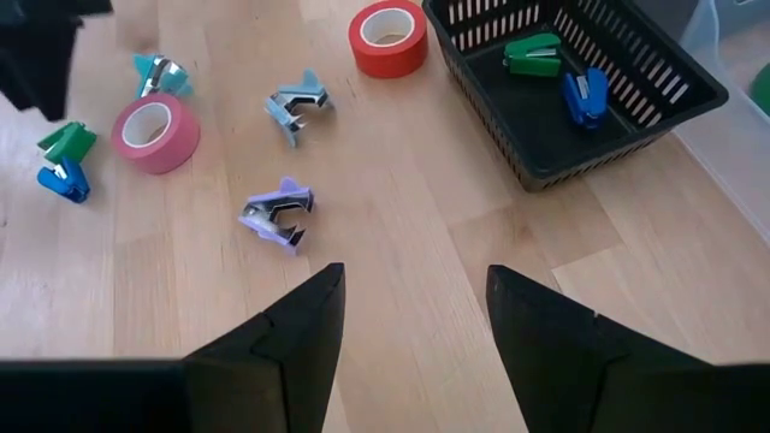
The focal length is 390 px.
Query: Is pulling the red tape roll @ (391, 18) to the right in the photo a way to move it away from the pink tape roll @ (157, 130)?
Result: yes
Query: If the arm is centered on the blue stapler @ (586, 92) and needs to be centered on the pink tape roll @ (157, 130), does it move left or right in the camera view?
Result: left
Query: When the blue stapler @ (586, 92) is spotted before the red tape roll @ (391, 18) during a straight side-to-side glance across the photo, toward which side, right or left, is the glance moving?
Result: left
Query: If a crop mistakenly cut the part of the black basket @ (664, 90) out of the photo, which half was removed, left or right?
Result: right
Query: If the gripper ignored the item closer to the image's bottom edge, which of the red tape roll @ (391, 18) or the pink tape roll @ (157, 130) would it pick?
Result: the red tape roll
